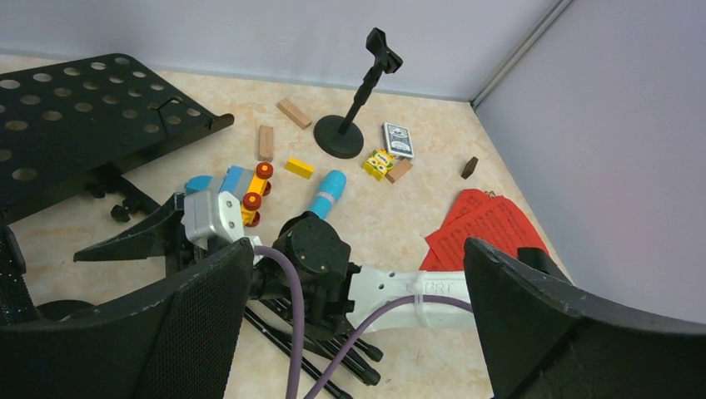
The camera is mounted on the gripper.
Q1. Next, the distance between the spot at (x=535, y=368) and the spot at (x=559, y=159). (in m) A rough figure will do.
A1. They're about 0.95 m apart.

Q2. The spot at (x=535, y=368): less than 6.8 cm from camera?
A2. No.

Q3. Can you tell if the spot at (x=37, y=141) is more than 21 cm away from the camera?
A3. Yes.

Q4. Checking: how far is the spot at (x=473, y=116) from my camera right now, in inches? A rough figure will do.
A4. Its depth is about 41 in.

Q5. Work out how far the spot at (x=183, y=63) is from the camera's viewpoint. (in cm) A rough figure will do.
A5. Its depth is about 71 cm.

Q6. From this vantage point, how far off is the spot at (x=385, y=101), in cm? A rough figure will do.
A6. The depth is 91 cm.

